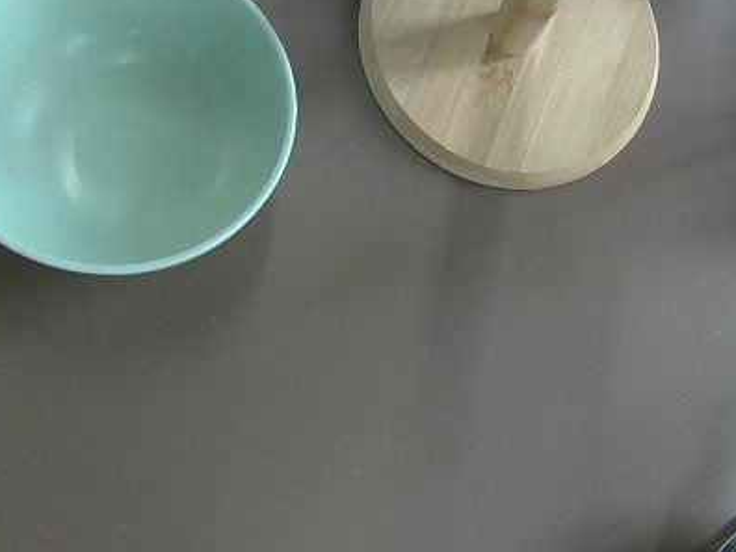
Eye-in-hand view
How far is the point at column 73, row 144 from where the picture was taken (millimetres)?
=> I'd say 382 millimetres.
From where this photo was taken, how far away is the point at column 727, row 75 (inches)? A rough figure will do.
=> That's 17 inches.
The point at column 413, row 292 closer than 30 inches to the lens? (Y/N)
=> Y
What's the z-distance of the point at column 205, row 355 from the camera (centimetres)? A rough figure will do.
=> Looks like 38 centimetres.
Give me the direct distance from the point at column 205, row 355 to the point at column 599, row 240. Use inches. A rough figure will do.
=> It's about 8 inches.
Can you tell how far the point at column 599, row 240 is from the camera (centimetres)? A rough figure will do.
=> Depth: 41 centimetres.
